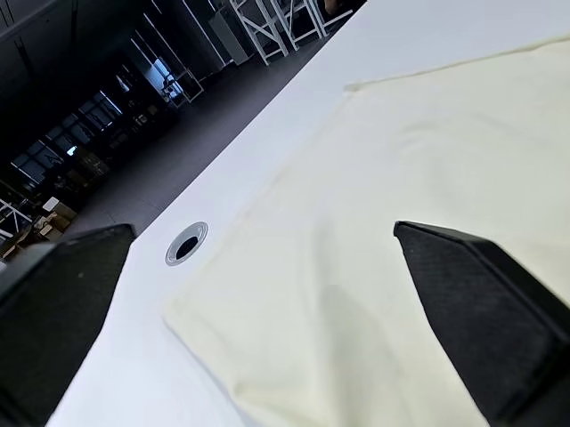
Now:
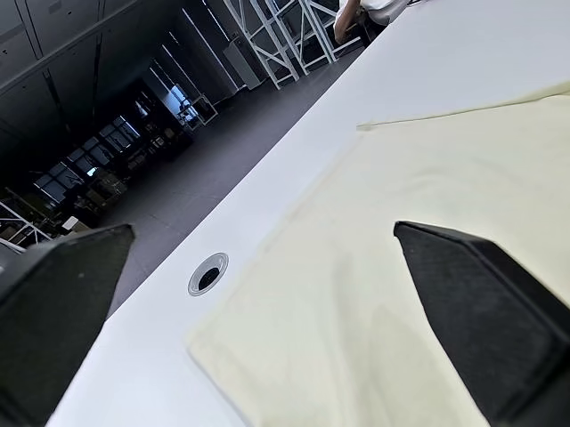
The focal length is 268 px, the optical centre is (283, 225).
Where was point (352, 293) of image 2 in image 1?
[334, 252]
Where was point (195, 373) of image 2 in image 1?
[168, 341]
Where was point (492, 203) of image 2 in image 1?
[487, 152]
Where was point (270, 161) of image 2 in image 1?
[254, 129]
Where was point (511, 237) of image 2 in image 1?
[507, 184]
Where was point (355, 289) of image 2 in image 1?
[338, 248]
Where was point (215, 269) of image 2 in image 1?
[194, 239]
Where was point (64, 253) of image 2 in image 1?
on the gripper
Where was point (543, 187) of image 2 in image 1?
[542, 132]
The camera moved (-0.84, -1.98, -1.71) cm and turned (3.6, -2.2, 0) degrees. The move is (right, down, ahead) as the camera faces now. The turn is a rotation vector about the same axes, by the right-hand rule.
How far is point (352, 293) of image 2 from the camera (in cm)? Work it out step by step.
In image 1: (334, 252)
Lens distortion: small
Corrected for the turn = (334, 252) rotated by (-3.6, 2.2, 0) degrees = (345, 269)
Disparity in y = 269 - 293 = -24 px
Pixels from centre = 269 - 225 = 44 px
Depth = (focal length · move down - pixels from centre · move ahead) / disparity = (268 · (-1.98) - 44 · (-1.71)) / (-24) = (-530.64 - (-75.24)) / (-24) = -455.4 / (-24) = 19.0 cm
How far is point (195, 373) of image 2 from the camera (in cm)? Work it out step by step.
In image 1: (168, 341)
Lens distortion: small
Corrected for the turn = (168, 341) rotated by (-3.6, 2.2, 0) degrees = (177, 360)
Disparity in x = 177 - 195 = -18 px
Pixels from centre = 177 - 283 = -106 px
Depth = (focal length · move right - pixels from centre · move ahead) / disparity = (268 · (-0.84) - (-106) · (-1.71)) / (-18) = (-225.12 - 181.26) / (-18) = -406.38 / (-18) = 22.6 cm
